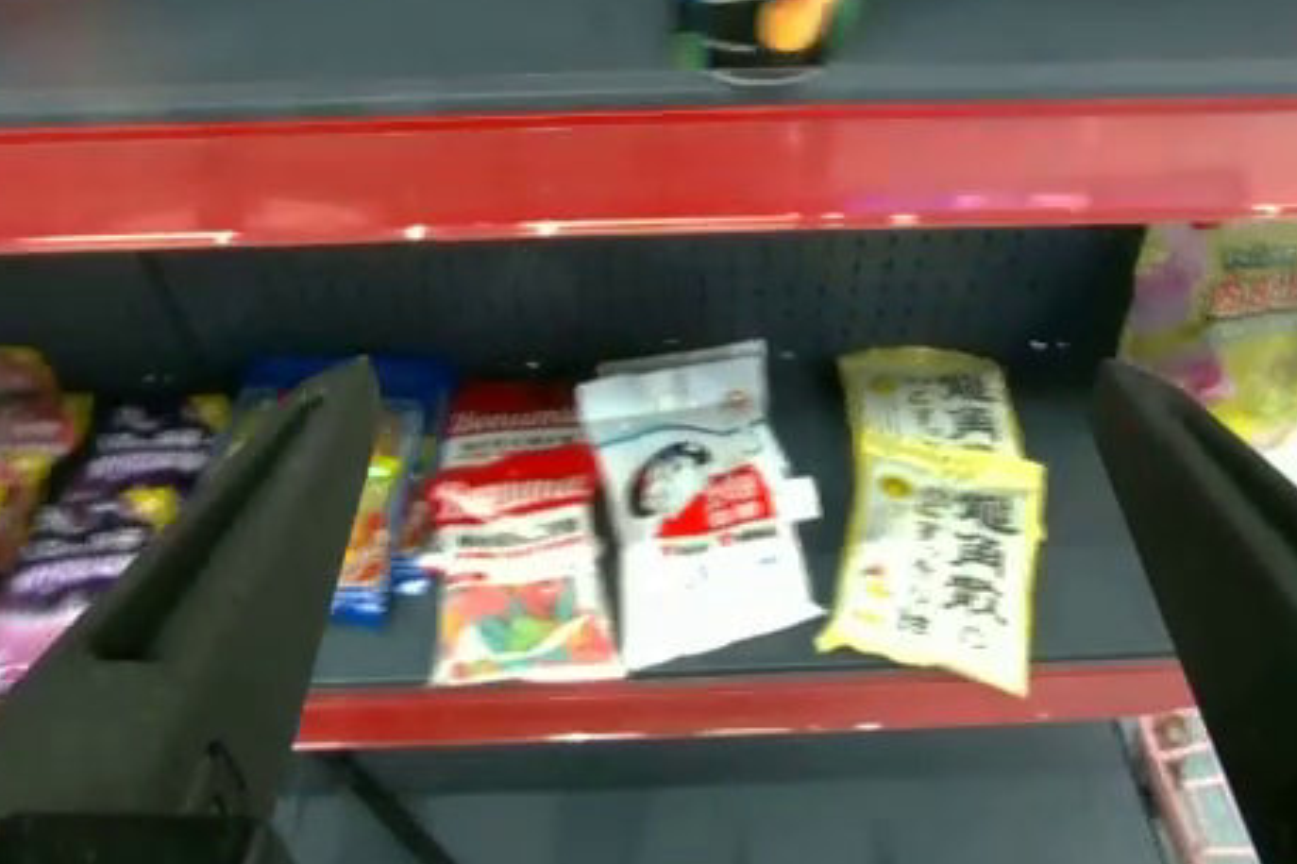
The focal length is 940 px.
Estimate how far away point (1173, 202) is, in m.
0.312
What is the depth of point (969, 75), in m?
0.301
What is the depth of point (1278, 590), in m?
0.086
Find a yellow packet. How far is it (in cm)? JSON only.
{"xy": [950, 505], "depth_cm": 67.3}
